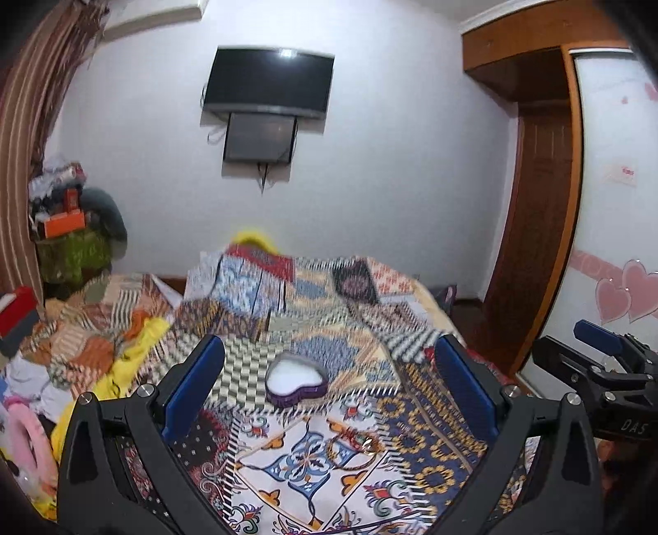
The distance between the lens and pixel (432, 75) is 1.4 meters.
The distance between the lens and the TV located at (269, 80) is 1.1 meters.
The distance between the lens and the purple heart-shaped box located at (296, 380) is 0.4 meters.
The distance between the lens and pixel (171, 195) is 1.3 meters.
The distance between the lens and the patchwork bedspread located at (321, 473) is 0.2 meters.
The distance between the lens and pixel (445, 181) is 1.7 meters.
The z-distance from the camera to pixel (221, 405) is 0.3 meters.
